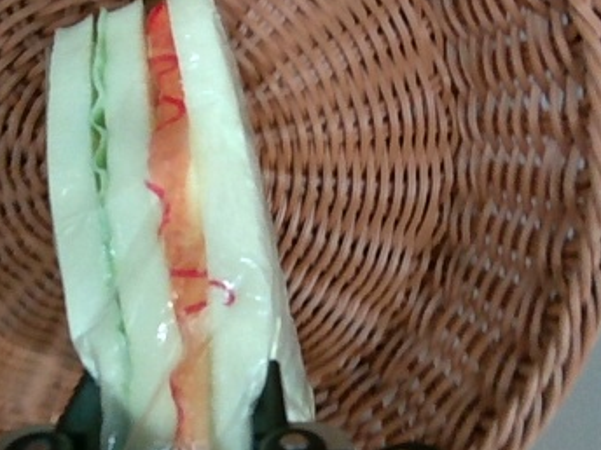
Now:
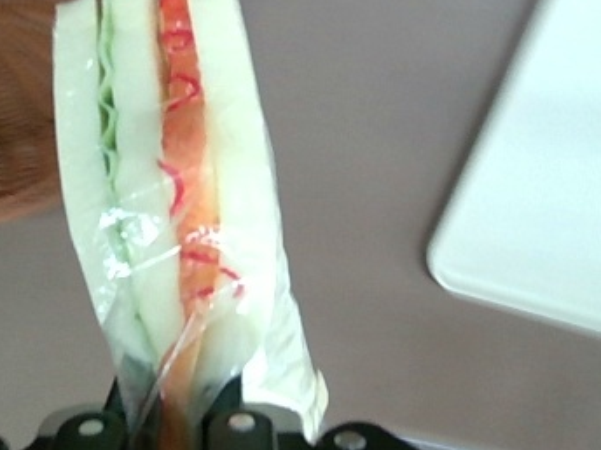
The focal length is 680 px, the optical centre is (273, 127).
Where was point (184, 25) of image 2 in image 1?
moved
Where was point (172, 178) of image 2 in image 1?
moved
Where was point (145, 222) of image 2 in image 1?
moved
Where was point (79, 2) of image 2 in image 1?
moved
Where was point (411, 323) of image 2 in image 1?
out of view
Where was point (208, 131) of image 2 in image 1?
moved
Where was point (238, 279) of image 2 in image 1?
moved
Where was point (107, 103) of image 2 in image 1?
moved
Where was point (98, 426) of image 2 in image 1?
on the gripper
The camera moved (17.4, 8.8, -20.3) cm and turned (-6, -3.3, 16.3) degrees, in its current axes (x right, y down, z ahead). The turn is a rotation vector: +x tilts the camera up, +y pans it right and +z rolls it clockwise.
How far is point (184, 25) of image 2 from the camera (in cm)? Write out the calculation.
Match in image 1: it moved, so can't triangulate
Estimated depth ≈ 14.5 cm
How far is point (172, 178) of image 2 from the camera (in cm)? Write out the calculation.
Match in image 1: it moved, so can't triangulate
Estimated depth ≈ 13.3 cm
